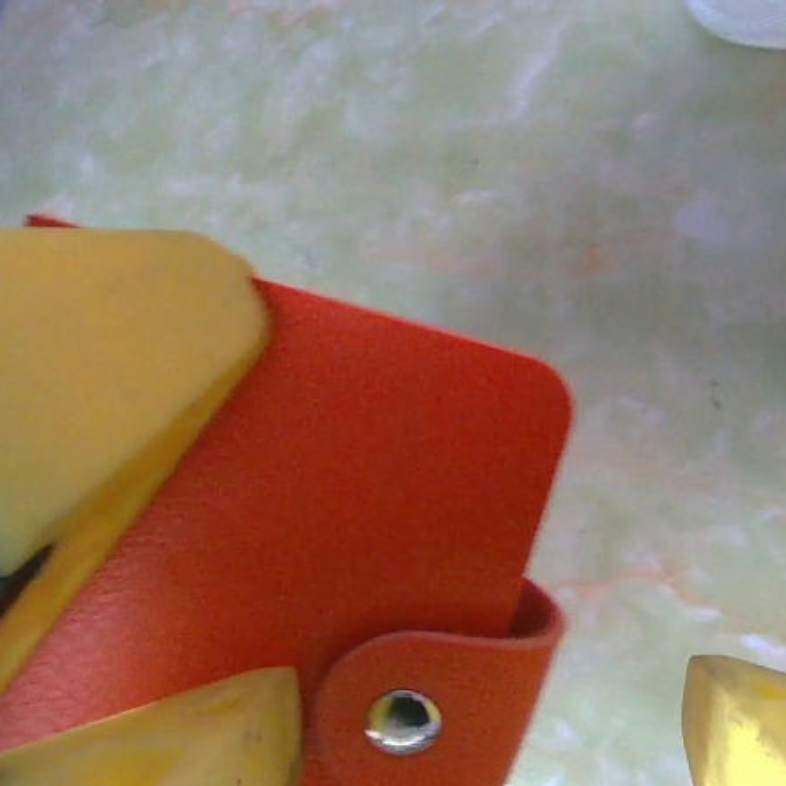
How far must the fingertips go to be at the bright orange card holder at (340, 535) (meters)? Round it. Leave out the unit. 0.03
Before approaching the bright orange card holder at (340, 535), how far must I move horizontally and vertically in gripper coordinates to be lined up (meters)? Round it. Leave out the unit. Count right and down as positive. -0.02, -0.02
